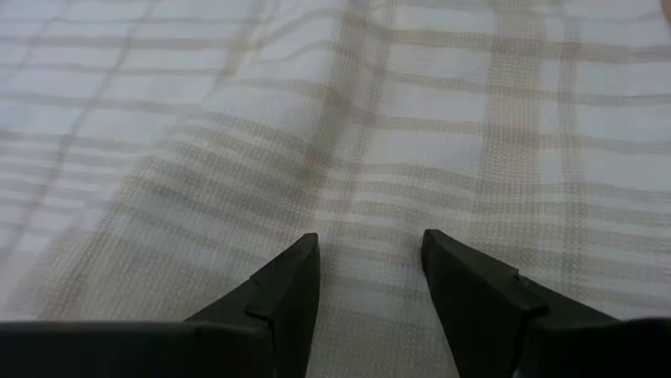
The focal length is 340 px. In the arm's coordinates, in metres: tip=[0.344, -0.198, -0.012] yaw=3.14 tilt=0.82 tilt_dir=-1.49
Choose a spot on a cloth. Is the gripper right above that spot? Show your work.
Cloth: pixel (224, 126)
Spot straight below the gripper: (369, 252)
Error right in the picture ≈ -0.051 m
Error up in the picture ≈ 0.046 m
Picture right, in the arm's axes = (cos(yaw), sin(yaw)) = (cos(3.14), sin(3.14)) = (-1.000, 0.002)
Picture up, in the arm's axes = (-sin(yaw), cos(yaw)) = (-0.002, -1.000)
Move = error right * picture right + error up * picture up = -0.051 * (-1.000, 0.002) + 0.046 * (-0.002, -1.000) = (0.051, -0.046) m
Goal = tip + move = (0.344, -0.198) + (0.051, -0.046) = (0.395, -0.244) m
Distance to move = sqrt(0.051^2 + (-0.046)^2) = 0.069 m
Lined up (within 0.02 m)? 0.069 >= 0.02, so no
